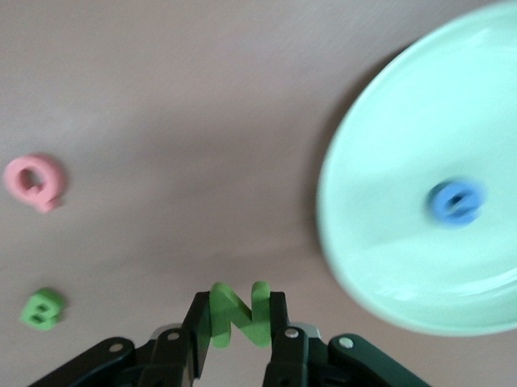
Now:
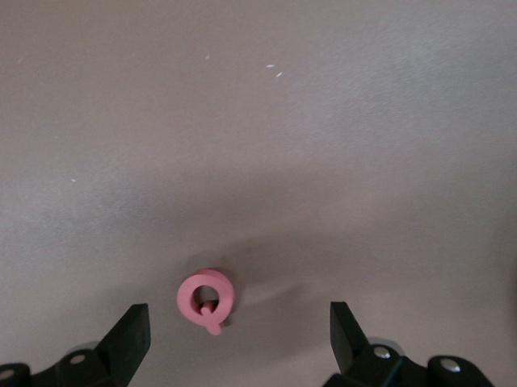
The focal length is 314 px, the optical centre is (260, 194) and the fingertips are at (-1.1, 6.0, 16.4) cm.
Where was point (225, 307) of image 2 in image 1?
[49, 191]
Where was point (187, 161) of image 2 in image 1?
out of view
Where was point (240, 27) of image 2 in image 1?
out of view
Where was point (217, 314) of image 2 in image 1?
[42, 195]
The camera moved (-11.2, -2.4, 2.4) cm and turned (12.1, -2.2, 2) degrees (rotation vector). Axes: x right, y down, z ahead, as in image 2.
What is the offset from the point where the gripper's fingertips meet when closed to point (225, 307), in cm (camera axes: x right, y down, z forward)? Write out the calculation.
In image 1: (49, 191)
Lens distortion: small
Corrected for the turn = (49, 191) rotated by (-12.1, 2.2, -2) degrees = (63, 265)
Shift in x = 63 − 225 = -162 px
Pixels from centre = 63 − 260 = -197 px
Depth = (focal length × move right − pixels from centre × move ahead) / shift = (314 × (-11.2) − (-197) × 2.4) / (-162) = (-3516.8 − (-472.8)) / (-162) = -3044 / (-162) = 18.8 cm
Right of the camera = (x − centre x) × depth / focal length = (225 − 260) × 18.8 / 314 = -2.1 cm
Down from the camera = (y − centre y) × depth / focal length = (307 − 194) × 18.8 / 314 = 6.8 cm
Offset = (right, down, depth) − fingertips = (-2.1, 6.8, 18.8) − (-1.1, 6.0, 16.4) = (-1.0, 0.8, 2.4) cm
Between the fingers? no
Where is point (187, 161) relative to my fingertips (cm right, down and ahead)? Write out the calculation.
In image 1: out of view, so can't triangulate
Depth ≈ 18.3 cm
Right of the camera = (x − centre x) × depth / focal length = (187 − 260) × 18.3 / 314 = -4.3 cm
Down from the camera = (y − centre y) × depth / focal length = (161 − 194) × 18.3 / 314 = -1.9 cm
Offset = (right, down, depth) − fingertips = (-4.3, -1.9, 18.3) − (-1.1, 6.0, 16.4) = (-3.2, -7.9, 1.9) cm
Between the fingers? no
